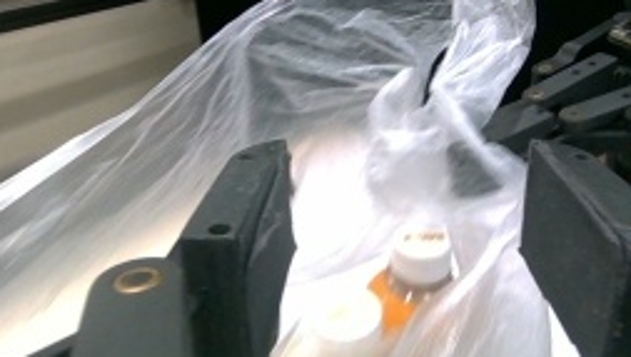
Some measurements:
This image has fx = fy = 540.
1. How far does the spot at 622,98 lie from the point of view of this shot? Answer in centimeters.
19.5
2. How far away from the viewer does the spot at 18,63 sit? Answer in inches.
56.3
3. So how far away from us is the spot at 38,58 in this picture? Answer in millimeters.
1463
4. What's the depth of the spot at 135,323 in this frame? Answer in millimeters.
66
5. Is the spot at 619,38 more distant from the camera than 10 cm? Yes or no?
yes
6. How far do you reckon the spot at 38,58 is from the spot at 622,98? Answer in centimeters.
154.9
